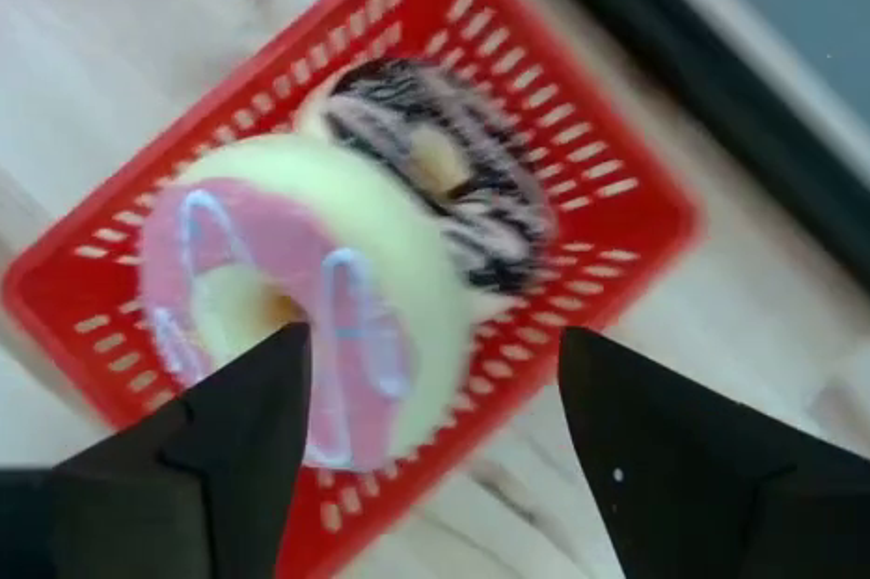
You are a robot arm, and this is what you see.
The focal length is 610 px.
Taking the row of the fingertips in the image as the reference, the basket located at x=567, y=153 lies above it.
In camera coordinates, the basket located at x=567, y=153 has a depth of 17.3cm.
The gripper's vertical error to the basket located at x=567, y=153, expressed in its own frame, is 2.0cm up.
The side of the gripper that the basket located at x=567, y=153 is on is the right.
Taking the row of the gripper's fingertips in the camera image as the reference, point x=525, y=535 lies below it.
